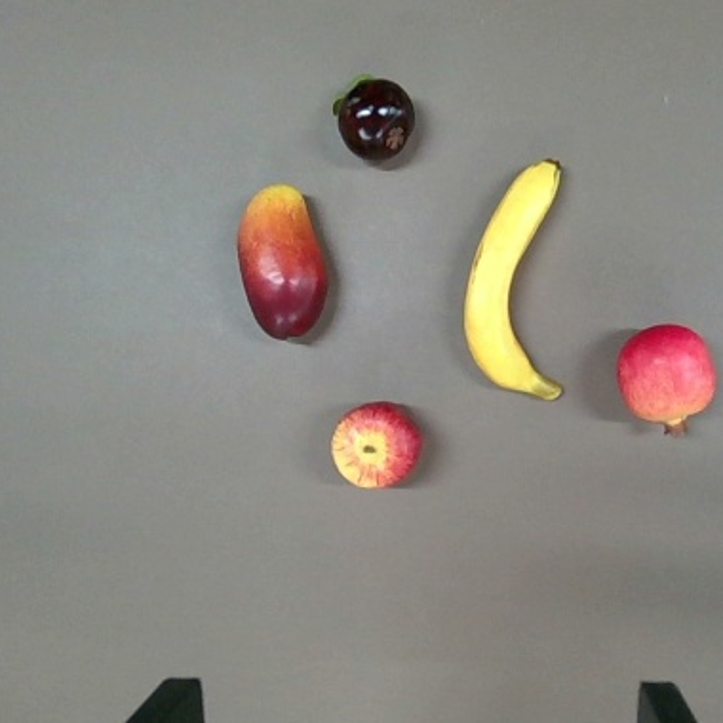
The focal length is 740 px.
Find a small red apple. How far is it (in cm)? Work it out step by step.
Position in the image: (375, 446)
Edges: (330, 445), (421, 445)
Apparent size = 421 - 330 = 91 px
Real size ≈ 7.2 cm
Distance = focal length · real size / apparent size = 740 · 7.2 / 91 = 58.5 cm
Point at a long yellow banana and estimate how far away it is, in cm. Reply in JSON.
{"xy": [507, 280], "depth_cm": 59.2}
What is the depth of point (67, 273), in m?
0.636
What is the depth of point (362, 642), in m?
0.666
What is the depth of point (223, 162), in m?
0.620
